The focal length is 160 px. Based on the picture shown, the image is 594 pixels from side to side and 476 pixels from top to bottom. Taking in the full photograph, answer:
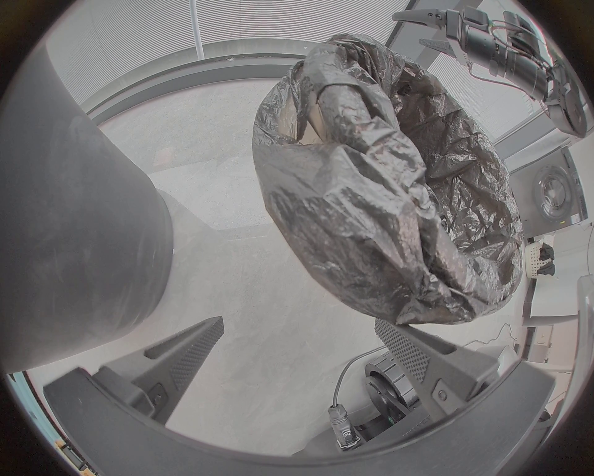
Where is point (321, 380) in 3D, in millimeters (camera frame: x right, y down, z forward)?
(47, 275, 250)

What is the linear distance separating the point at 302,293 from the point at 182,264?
0.220 m

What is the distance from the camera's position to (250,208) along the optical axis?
286mm

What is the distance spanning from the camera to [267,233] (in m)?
0.283

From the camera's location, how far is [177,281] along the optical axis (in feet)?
0.780

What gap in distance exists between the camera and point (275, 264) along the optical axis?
0.277 m

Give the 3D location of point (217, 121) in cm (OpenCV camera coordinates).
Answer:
(-19.7, -29.2, 31.5)

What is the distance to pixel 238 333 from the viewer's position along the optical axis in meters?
0.244

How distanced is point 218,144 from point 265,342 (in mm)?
407

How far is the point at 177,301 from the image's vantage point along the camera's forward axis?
0.232 m

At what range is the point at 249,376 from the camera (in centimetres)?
23.1

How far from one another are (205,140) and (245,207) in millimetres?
197

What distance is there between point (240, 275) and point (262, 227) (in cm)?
9.2

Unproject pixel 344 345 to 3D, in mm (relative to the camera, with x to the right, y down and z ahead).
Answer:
(92, 205, 270)

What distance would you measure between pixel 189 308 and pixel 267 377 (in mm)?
187

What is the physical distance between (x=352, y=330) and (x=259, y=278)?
20.6cm

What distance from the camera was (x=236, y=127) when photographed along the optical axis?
1.040 ft

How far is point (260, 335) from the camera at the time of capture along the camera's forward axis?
25.0 centimetres
